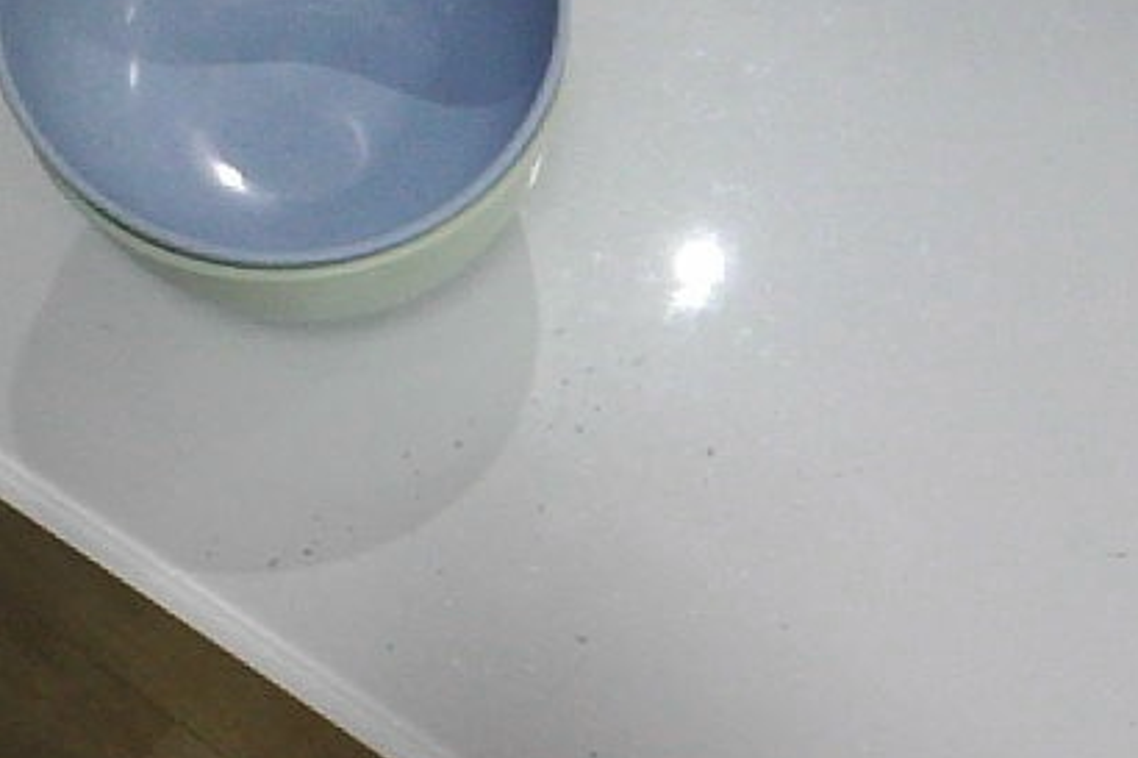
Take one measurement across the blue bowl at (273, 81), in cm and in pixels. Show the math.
Real size ≈ 12.5 cm
Edge pixels: (1, 83), (556, 83)
Size in the image = 556 - 1 = 555 px
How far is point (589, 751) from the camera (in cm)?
32.8
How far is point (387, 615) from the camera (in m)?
0.341
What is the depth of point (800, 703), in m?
0.332
